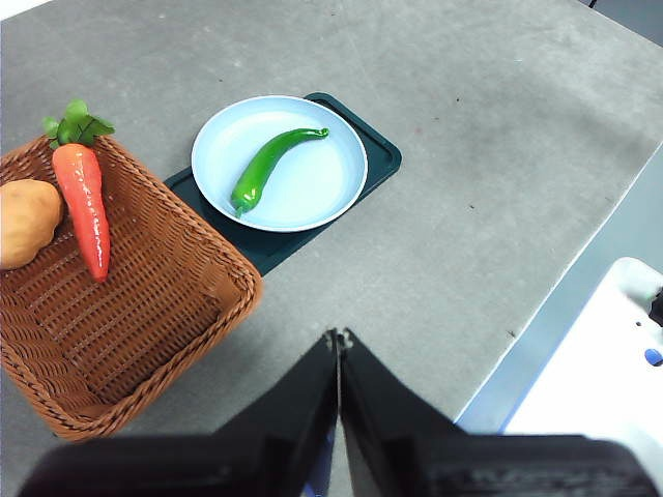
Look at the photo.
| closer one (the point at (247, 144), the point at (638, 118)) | The point at (247, 144) |
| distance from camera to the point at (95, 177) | 46.4 cm |
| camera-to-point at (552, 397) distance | 45.4 cm |
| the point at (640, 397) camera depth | 46.2 cm |
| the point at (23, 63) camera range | 61.1 cm |
